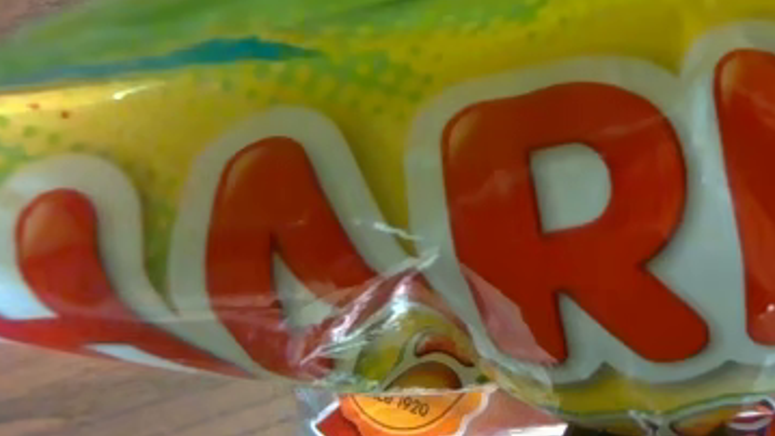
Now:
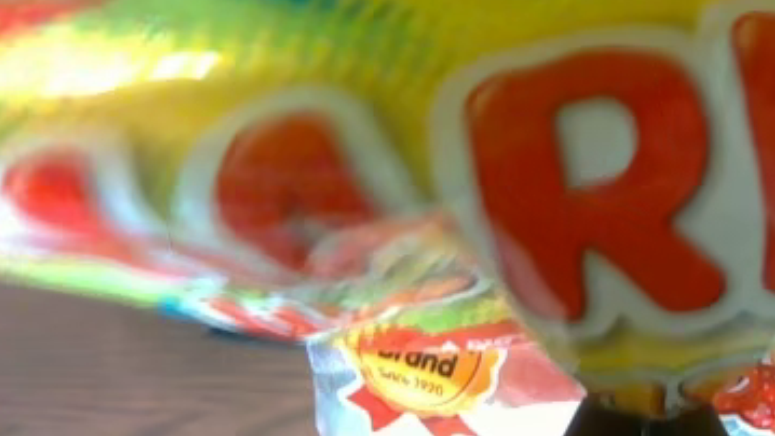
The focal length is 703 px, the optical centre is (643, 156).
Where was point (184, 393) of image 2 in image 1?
out of view
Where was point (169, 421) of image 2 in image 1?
out of view
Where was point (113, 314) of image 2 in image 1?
out of view
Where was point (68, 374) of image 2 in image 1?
out of view
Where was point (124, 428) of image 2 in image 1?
out of view
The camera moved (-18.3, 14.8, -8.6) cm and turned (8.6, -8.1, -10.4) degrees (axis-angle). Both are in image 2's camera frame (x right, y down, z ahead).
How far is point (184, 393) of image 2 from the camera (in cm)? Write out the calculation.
In image 1: out of view, so can't triangulate
Depth ≈ 38.0 cm
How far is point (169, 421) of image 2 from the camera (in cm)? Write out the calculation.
In image 1: out of view, so can't triangulate
Depth ≈ 39.0 cm
